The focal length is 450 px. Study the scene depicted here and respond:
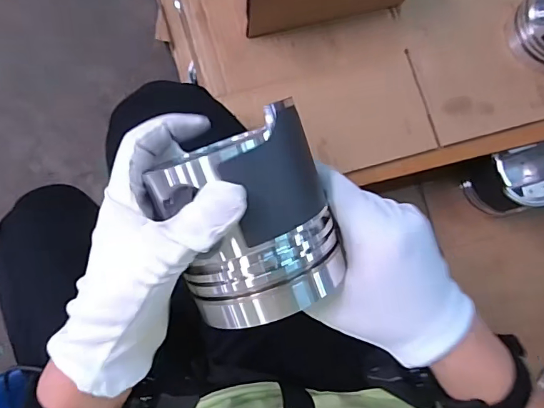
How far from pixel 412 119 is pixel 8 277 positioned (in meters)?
0.507

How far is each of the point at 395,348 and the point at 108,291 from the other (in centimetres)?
17.2

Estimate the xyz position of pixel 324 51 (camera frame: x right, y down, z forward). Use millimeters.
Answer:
(61, -178, 532)

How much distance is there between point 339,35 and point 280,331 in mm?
346

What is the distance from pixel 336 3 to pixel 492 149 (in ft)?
0.805

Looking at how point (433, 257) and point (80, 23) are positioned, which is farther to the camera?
point (80, 23)

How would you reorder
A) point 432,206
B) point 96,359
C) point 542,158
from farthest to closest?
point 432,206
point 542,158
point 96,359

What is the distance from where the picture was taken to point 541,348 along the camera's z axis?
2.092ft

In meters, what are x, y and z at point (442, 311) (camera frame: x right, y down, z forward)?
(0.101, 0.064, 0.269)

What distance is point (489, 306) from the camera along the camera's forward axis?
0.642m

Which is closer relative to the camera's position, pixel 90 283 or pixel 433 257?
pixel 90 283

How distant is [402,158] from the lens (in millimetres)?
524

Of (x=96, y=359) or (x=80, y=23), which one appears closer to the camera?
(x=96, y=359)

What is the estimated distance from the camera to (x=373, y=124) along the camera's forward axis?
526 mm

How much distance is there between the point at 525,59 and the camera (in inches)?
21.43

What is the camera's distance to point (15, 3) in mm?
867

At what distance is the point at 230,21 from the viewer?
52.9cm

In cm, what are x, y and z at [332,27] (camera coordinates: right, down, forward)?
(7.1, -20.8, 53.9)

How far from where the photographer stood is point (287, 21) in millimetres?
507

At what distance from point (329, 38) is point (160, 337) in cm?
40.3

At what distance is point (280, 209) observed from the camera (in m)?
0.249

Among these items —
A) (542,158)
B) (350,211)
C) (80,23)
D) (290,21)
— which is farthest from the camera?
(80,23)

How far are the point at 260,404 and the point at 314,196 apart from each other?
223 millimetres
